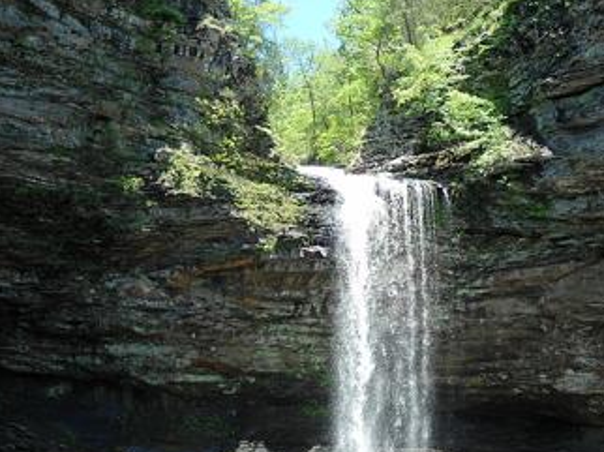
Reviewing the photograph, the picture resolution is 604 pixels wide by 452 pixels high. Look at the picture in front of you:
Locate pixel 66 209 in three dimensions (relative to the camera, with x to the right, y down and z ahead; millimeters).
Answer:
(-5499, -402, 21072)

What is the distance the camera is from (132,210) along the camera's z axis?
21519mm

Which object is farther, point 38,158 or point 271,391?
point 271,391

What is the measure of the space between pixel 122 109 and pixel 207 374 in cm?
729

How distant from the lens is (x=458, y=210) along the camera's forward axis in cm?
2292

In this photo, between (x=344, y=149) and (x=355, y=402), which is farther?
(x=344, y=149)

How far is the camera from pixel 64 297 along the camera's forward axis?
2253 cm

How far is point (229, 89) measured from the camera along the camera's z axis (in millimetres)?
23718

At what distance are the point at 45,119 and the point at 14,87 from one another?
98cm

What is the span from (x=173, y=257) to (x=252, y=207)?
2380mm

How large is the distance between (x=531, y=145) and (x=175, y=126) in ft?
29.5

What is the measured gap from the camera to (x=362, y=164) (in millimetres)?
27949

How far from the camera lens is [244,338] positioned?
23312 millimetres

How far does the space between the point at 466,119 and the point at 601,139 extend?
12.7 ft

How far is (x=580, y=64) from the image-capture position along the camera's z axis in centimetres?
2209

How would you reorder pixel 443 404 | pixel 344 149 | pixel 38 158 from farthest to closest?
pixel 344 149
pixel 443 404
pixel 38 158

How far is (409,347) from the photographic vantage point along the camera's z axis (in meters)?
23.4

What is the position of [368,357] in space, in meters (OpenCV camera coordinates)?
(1.77, 3.46, 23.46)

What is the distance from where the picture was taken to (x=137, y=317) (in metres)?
22.9

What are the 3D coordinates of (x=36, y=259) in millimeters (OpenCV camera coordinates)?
(-6429, 813, 21912)

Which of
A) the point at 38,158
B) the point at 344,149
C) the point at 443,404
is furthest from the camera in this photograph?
the point at 344,149

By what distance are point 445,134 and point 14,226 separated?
1125 centimetres
